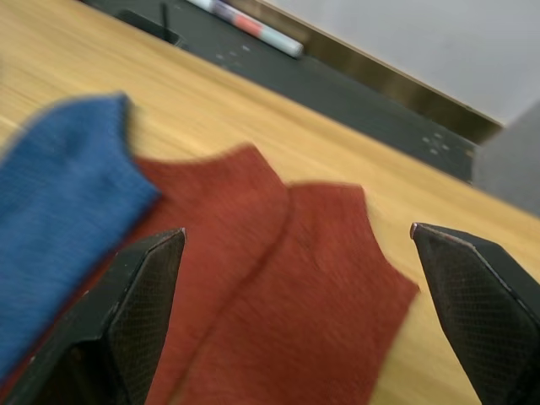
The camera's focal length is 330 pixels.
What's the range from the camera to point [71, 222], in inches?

6.4in.

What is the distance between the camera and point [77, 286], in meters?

0.153m.

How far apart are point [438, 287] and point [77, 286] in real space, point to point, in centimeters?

15.2cm.

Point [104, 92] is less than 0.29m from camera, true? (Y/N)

Y.

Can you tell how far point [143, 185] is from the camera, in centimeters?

17.5cm.

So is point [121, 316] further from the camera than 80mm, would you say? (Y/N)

N.

